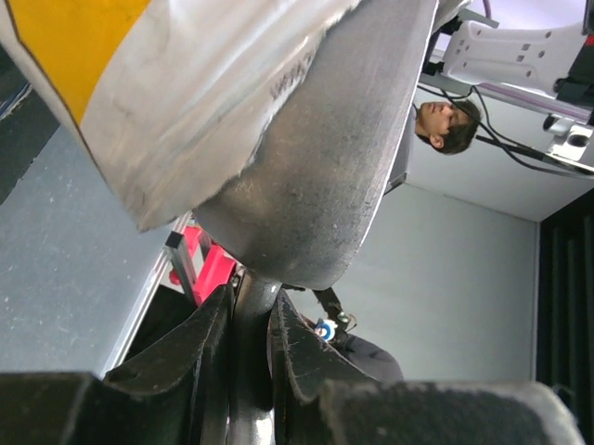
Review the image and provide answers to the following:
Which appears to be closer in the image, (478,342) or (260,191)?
(260,191)

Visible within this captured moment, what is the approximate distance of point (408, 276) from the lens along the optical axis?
3.31 metres

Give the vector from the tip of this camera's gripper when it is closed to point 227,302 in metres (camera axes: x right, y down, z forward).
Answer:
(-0.004, -0.001, -0.028)

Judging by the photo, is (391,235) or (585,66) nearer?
(585,66)

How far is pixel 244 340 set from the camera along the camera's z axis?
107 mm

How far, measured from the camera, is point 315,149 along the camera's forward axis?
3.43 inches

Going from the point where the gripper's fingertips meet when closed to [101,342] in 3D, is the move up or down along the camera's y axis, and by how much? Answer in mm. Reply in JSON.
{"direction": "down", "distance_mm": 147}

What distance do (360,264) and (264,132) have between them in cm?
330.8

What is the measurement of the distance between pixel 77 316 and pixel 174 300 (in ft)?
2.52

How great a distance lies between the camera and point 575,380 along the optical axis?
2.67m

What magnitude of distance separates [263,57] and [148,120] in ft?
0.09

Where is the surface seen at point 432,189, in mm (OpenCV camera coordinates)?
(1214, -295, 3652)

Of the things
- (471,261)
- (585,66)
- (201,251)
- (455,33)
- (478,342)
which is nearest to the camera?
(585,66)

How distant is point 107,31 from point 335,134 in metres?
0.05

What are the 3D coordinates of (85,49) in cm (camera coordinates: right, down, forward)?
(-4.3, -3.5, 7.9)

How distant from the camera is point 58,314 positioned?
413 millimetres

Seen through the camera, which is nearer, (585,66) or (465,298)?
(585,66)

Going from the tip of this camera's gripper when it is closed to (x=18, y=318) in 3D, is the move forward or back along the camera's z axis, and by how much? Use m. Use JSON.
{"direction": "forward", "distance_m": 0.196}

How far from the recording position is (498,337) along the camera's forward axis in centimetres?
313.9

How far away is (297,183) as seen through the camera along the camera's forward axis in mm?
90

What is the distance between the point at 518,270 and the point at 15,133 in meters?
3.74

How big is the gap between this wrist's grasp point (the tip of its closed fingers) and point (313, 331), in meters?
0.05

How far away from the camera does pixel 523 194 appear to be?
3.33 m

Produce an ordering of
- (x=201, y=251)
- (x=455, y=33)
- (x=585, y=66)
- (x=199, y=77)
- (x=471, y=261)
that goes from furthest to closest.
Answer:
(x=471, y=261) > (x=201, y=251) > (x=455, y=33) > (x=585, y=66) > (x=199, y=77)

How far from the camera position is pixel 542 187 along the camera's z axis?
3221mm

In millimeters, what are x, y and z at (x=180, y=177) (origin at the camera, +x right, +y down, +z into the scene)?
(-25, -10, 86)

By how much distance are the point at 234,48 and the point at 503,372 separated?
11.611 ft
